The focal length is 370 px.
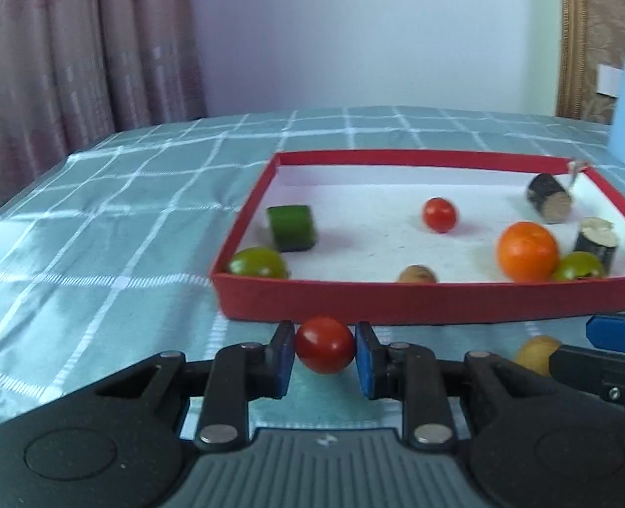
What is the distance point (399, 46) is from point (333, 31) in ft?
0.706

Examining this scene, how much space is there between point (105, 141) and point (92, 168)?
0.567ft

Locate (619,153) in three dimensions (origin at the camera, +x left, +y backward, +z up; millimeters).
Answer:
(-479, -404, 152)

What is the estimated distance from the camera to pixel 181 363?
0.311 ft

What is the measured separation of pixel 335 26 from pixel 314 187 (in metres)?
0.920

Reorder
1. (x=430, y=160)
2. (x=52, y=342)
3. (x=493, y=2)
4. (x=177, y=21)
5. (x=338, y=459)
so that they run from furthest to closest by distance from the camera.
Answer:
(x=177, y=21), (x=493, y=2), (x=430, y=160), (x=52, y=342), (x=338, y=459)

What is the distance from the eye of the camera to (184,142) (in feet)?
1.634

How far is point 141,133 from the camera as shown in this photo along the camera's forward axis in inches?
23.92

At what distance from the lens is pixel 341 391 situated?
16.1 centimetres

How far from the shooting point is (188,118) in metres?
1.251

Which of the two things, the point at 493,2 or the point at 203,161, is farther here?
the point at 493,2

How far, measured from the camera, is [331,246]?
25.6 centimetres

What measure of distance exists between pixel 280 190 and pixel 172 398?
0.880ft

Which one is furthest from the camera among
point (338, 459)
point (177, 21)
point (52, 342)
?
point (177, 21)

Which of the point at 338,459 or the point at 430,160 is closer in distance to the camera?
the point at 338,459

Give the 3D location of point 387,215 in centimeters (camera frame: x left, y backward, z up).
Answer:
(-6.0, -28.6, 3.1)

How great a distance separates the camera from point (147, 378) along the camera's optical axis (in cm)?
8.6

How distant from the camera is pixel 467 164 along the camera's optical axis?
12.42 inches

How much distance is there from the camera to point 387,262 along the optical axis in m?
0.236

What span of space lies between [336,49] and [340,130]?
72.0 cm

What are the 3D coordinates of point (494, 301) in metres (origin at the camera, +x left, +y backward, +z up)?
(-0.091, -0.168, -0.025)

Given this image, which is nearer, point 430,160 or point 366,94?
point 430,160

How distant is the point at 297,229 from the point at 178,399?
0.163 meters
